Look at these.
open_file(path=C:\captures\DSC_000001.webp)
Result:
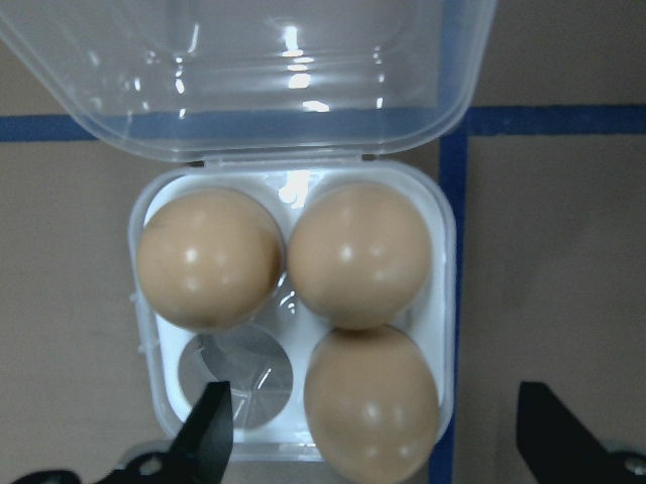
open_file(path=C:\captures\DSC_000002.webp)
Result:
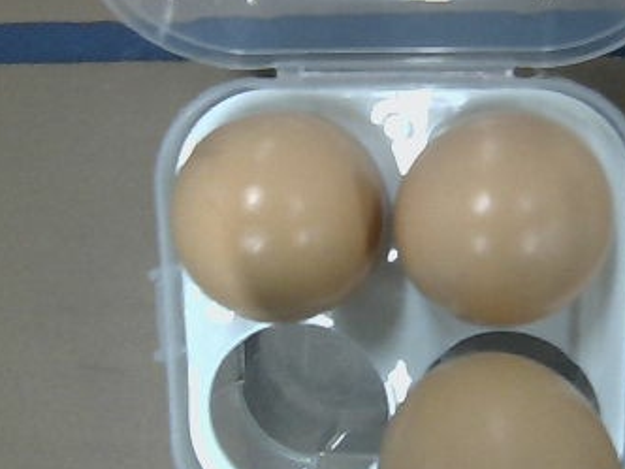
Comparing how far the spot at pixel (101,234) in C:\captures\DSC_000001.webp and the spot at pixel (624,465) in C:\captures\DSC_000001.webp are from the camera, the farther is the spot at pixel (101,234) in C:\captures\DSC_000001.webp.
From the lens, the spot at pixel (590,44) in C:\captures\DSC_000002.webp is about 19.1 cm away.
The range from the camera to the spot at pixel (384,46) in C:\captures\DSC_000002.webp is 20.4 cm.
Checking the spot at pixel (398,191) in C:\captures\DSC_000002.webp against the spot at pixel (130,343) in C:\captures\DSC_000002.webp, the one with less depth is the spot at pixel (398,191) in C:\captures\DSC_000002.webp.
